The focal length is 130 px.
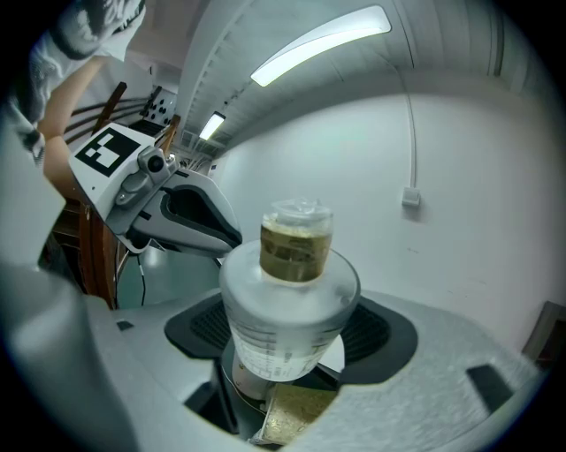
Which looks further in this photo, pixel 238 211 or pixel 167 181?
pixel 238 211

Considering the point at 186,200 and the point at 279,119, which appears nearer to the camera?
the point at 186,200

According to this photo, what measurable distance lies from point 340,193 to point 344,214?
144mm

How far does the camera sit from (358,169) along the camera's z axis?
2.553ft

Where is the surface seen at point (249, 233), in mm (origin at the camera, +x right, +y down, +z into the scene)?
(-392, 110, 1519)

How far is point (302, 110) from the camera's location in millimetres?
1256

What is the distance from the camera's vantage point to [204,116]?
196.6 centimetres

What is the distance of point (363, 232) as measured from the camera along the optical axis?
715mm

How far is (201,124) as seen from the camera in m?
2.25

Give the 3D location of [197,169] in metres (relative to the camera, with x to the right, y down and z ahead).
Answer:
(-2.833, -1.820, 3.779)

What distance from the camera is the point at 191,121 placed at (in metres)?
2.13

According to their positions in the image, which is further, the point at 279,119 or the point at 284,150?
the point at 279,119

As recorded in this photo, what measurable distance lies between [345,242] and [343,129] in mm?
882

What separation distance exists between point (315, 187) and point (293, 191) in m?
0.22

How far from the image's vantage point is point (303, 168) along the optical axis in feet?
3.65

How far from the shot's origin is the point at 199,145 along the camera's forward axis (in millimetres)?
2968

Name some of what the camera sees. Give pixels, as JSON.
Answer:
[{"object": "small container", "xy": [287, 296]}]

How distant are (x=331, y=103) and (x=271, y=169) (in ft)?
3.03
